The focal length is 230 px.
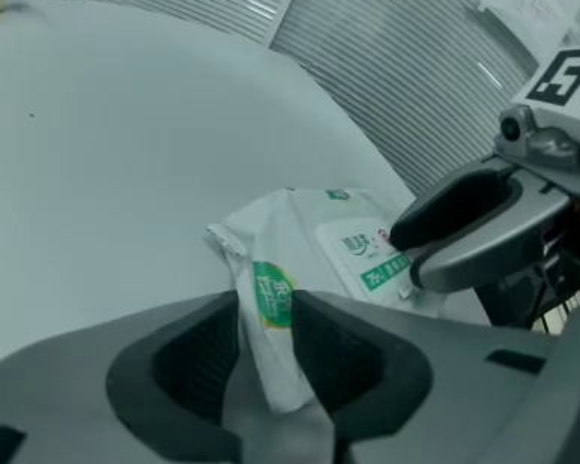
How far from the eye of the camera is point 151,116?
18.3 cm

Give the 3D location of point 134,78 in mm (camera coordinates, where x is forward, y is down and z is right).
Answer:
(198, -182, -192)

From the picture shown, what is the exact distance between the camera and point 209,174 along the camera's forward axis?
186 millimetres

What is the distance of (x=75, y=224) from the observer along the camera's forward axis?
109 millimetres

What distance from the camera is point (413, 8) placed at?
0.450 m

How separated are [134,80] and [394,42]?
773 mm

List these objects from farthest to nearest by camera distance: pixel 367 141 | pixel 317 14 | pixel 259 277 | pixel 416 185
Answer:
1. pixel 416 185
2. pixel 317 14
3. pixel 367 141
4. pixel 259 277

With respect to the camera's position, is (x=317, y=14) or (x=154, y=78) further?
(x=317, y=14)

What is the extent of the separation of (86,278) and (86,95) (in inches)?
7.75

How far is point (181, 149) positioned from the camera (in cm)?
18.4

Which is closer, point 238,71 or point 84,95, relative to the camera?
point 84,95

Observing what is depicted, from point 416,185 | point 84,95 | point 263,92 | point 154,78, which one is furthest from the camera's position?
point 416,185

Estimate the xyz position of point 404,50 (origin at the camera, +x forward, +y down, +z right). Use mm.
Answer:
(555, -565, 400)

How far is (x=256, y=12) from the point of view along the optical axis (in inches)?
21.95

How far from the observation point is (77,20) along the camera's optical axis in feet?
0.635

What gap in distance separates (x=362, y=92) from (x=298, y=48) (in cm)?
28.3

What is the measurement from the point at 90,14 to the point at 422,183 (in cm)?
120.6

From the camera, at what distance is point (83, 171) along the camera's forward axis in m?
0.124

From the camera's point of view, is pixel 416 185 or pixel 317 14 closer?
pixel 317 14

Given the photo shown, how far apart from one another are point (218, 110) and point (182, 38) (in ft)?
0.956

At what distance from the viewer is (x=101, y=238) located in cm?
11.6

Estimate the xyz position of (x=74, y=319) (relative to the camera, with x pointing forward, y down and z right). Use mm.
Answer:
(90, 54, -110)

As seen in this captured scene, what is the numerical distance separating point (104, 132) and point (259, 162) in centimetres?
15.5
